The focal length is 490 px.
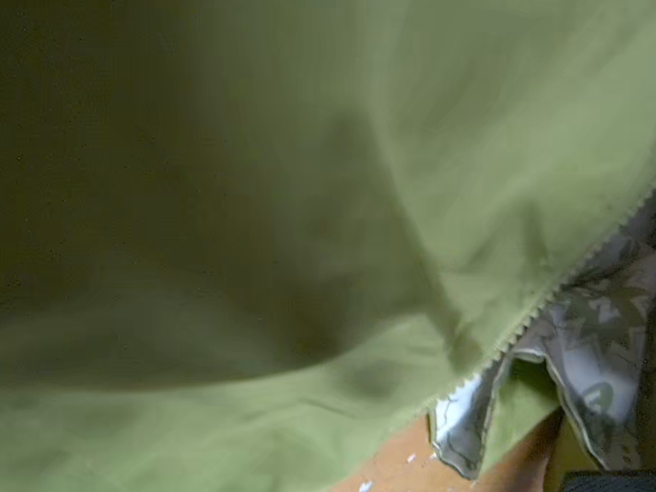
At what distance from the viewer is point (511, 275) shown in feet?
0.431

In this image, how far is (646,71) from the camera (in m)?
0.117

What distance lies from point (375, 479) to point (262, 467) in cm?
5.7

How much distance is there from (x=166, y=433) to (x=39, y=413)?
0.096 ft

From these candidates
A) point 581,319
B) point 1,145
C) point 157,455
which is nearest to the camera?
point 1,145

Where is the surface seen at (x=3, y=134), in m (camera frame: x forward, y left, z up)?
(0.087, 0.055, 0.017)

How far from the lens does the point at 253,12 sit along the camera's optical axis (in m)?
0.092

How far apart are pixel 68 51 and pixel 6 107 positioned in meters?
0.014

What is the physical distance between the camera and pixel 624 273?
0.693ft

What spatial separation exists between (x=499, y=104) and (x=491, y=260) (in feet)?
0.122

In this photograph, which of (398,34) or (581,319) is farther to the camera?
(581,319)

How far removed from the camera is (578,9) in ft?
0.344

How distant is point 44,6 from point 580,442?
0.791 ft

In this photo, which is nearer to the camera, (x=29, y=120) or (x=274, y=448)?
(x=29, y=120)

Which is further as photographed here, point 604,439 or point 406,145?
point 604,439

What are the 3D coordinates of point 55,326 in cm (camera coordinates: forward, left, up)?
(9.6, 5.3, -1.5)

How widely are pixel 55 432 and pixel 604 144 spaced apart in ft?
0.478

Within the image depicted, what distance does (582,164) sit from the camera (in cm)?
12.7

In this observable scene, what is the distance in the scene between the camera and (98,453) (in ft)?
0.372

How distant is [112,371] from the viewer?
10.3cm

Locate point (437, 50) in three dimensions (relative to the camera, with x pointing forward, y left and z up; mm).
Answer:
(102, -22, 36)

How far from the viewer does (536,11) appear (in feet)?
0.340

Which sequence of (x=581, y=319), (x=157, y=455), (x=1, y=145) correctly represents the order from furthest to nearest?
(x=581, y=319)
(x=157, y=455)
(x=1, y=145)
